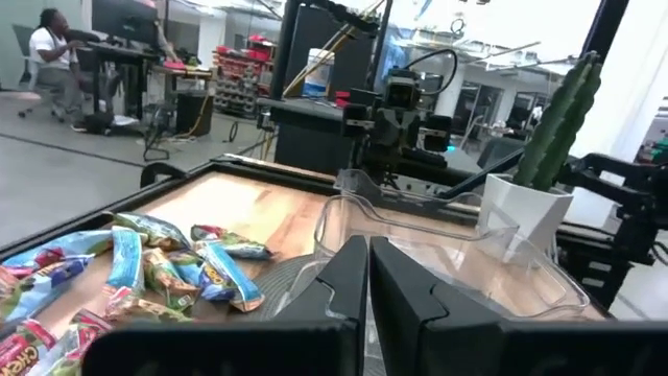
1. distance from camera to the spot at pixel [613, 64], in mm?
3070 millimeters
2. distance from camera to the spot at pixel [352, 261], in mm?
86 millimeters
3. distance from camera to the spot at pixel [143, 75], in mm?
3717 millimeters
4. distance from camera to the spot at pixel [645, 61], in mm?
2953 millimeters
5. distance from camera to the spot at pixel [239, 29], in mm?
4430 millimeters
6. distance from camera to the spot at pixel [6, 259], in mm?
385 millimeters
